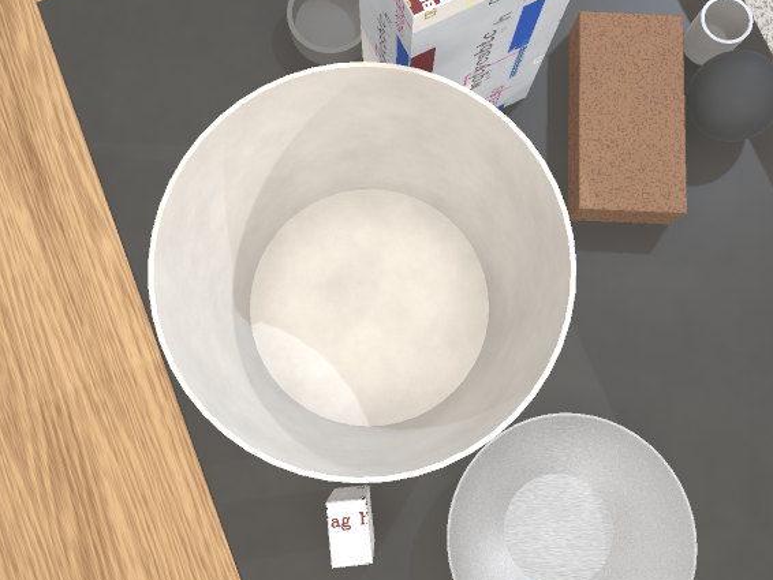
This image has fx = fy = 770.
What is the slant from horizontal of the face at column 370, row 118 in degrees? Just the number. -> 84
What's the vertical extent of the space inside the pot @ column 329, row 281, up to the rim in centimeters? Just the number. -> 17
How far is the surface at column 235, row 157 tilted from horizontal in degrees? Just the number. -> 85
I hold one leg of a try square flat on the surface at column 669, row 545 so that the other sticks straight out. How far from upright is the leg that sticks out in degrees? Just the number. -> 45
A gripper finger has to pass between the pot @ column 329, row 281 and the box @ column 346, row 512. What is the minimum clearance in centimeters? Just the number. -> 3
